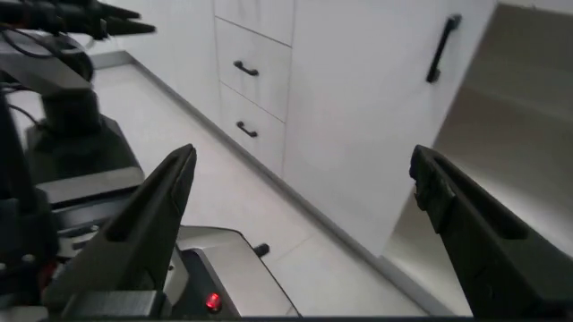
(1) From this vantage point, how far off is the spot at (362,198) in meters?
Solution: ~0.737 metres
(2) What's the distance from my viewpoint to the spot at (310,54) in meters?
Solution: ~0.693 metres
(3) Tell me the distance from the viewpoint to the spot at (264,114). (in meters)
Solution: ~0.915 metres
